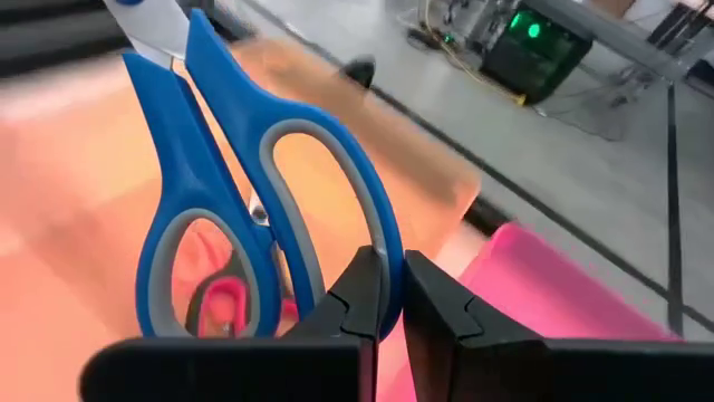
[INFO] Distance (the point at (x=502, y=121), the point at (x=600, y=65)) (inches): 63.7
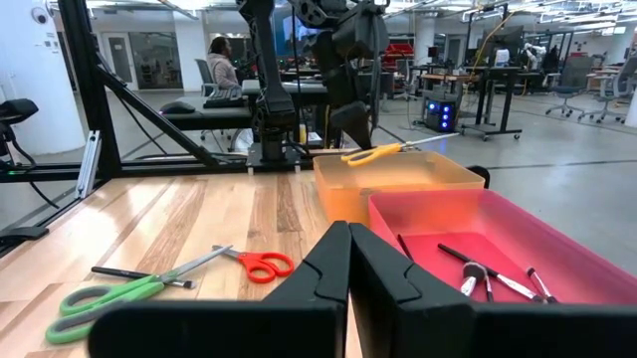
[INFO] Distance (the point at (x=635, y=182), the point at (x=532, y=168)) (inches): 30.8
